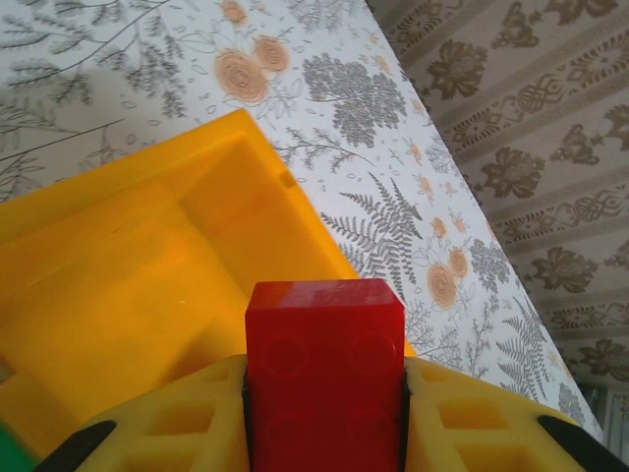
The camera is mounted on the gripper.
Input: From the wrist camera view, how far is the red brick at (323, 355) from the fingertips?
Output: 2.3 centimetres
